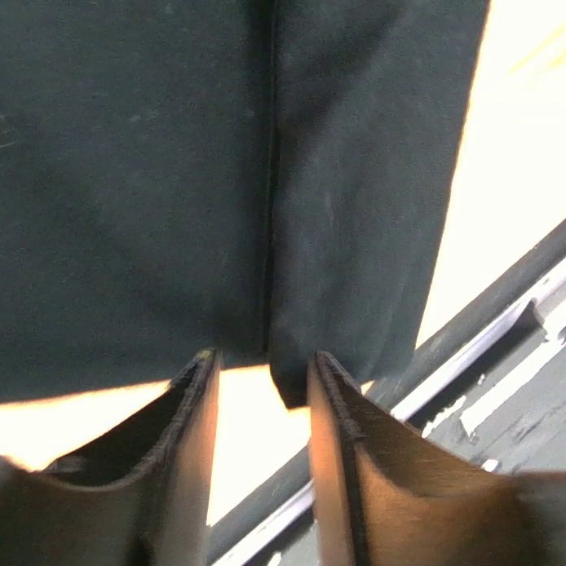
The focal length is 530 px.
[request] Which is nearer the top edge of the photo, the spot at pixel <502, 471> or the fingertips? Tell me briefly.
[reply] The fingertips are nearer the top of the photo than the spot at pixel <502, 471>.
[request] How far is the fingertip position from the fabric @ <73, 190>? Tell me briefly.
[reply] Estimated at 7.0 cm.
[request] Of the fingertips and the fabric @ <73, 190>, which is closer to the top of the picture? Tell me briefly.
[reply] The fabric @ <73, 190> is closer to the top edge than the fingertips.
